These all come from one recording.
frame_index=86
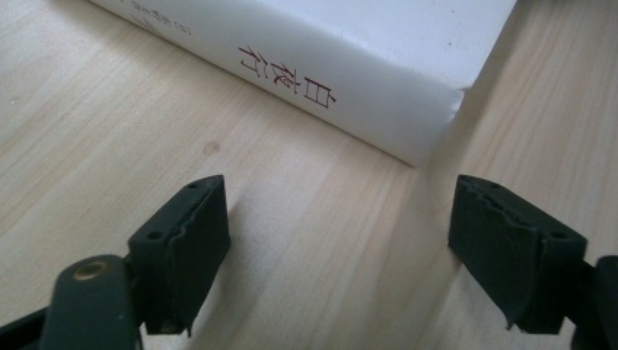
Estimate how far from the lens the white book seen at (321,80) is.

3.3 inches

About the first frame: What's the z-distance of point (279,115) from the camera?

4.9 inches

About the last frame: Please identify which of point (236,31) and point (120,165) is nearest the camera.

Point (236,31)

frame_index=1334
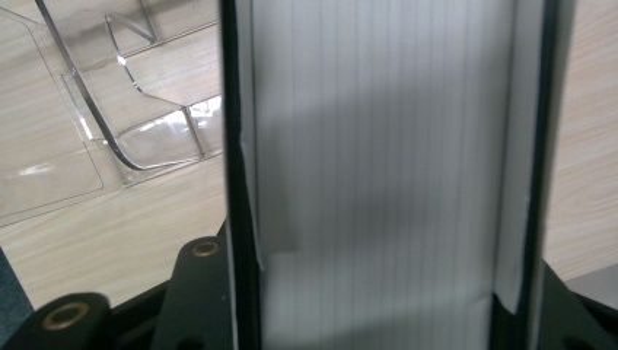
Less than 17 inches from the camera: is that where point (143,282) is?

Yes

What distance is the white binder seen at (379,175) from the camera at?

2.2 inches

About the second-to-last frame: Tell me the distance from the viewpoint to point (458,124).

4.9 inches

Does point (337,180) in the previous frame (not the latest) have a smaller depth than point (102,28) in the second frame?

Yes

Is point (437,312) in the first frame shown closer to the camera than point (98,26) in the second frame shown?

Yes

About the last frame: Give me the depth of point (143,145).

10.6 inches

